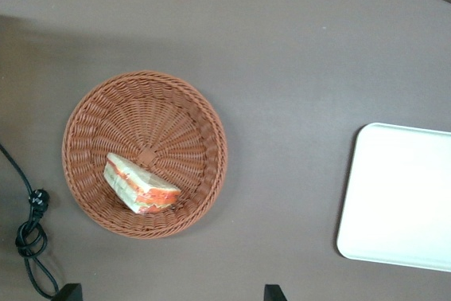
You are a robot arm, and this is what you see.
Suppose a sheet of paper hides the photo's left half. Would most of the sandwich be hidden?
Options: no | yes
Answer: yes
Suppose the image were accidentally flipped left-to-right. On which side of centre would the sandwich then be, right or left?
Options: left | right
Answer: right
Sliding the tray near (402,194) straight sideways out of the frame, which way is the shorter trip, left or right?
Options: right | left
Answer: right
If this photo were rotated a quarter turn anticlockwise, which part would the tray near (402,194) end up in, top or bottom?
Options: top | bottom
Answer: top
